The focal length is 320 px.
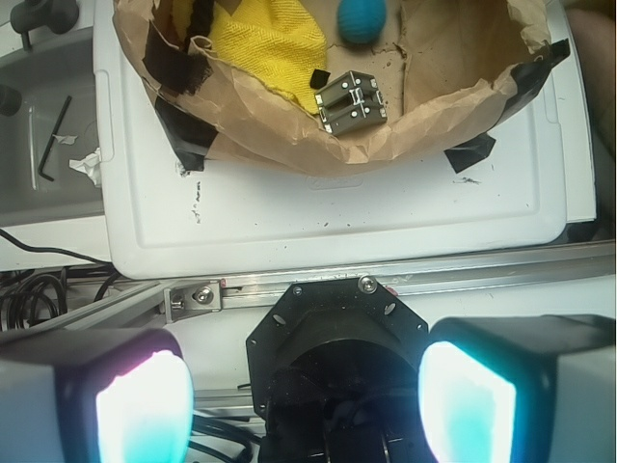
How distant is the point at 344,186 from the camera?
0.285 metres

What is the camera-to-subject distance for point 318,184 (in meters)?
0.287

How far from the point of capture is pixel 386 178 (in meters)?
0.284

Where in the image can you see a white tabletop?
[337, 213]
